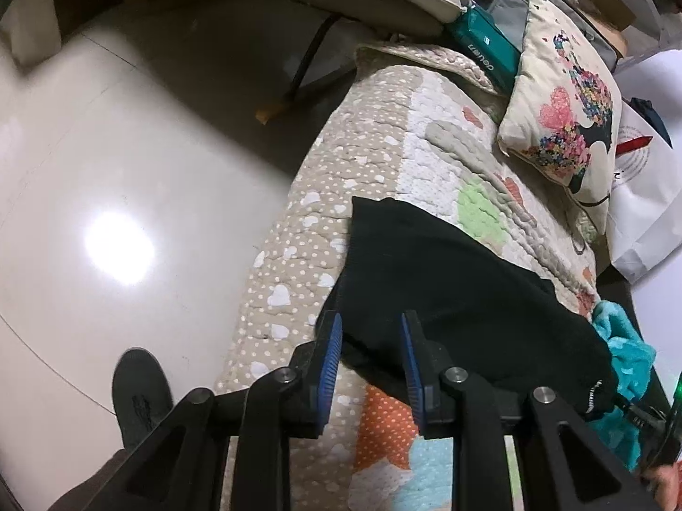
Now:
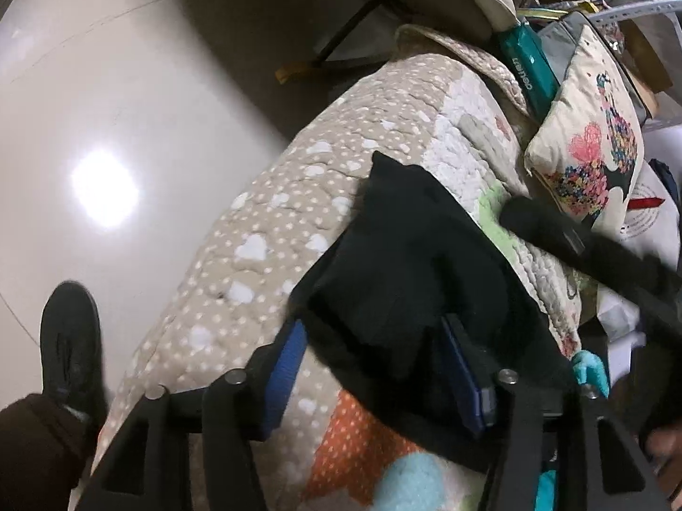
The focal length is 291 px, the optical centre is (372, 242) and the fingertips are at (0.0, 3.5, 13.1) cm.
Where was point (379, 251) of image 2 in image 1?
[370, 281]
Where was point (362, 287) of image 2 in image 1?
[362, 310]
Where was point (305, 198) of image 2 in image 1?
[308, 246]
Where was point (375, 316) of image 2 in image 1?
[378, 329]
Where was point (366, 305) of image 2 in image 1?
[370, 322]
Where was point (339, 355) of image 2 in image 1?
[358, 360]
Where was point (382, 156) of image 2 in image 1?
[358, 199]
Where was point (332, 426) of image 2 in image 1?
[365, 412]
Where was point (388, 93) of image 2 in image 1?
[357, 126]
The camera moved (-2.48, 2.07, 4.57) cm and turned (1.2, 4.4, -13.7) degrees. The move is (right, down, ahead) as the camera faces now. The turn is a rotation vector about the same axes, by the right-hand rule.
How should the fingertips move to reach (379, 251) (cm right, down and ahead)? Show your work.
In image 1: (370, 281)
Lens distortion: small
Corrected for the turn = (370, 281) rotated by (-1.2, -4.4, 13.7) degrees = (338, 283)
Shift in x = 338 - 379 = -41 px
Pixels from centre = 338 - 372 = -34 px
Depth = (focal length · move right - pixels from centre · move ahead) / shift = (291 · (-2.48) - (-34) · 4.57) / (-41) = (-721.68 - (-155.38)) / (-41) = -566.3 / (-41) = 13.8 cm
Right of the camera = (x - centre x) · depth / focal length = (379 - 372) · 13.8 / 291 = 0.3 cm
Down from the camera = (y - centre y) · depth / focal length = (251 - 242) · 13.8 / 291 = 0.4 cm
Offset = (right, down, depth) - fingertips = (0.3, 0.4, 13.8) - (0.0, 3.5, 13.1) = (0.3, -3.1, 0.7) cm
Between the fingers? no
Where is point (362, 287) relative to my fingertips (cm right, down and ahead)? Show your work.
In image 1: (362, 310)
Lens distortion: small
Corrected for the turn = (362, 310) rotated by (-1.2, -4.4, 13.7) degrees = (323, 310)
Shift in x = 323 - 362 = -39 px
Pixels from centre = 323 - 372 = -49 px
Depth = (focal length · move right - pixels from centre · move ahead) / shift = (291 · (-2.48) - (-49) · 4.57) / (-39) = (-721.68 - (-223.93)) / (-39) = -497.75 / (-39) = 12.8 cm
Right of the camera = (x - centre x) · depth / focal length = (362 - 372) · 12.8 / 291 = -0.4 cm
Down from the camera = (y - centre y) · depth / focal length = (287 - 242) · 12.8 / 291 = 2.0 cm
Offset = (right, down, depth) - fingertips = (-0.4, 2.0, 12.8) - (0.0, 3.5, 13.1) = (-0.4, -1.5, -0.3) cm
Between the fingers? maybe
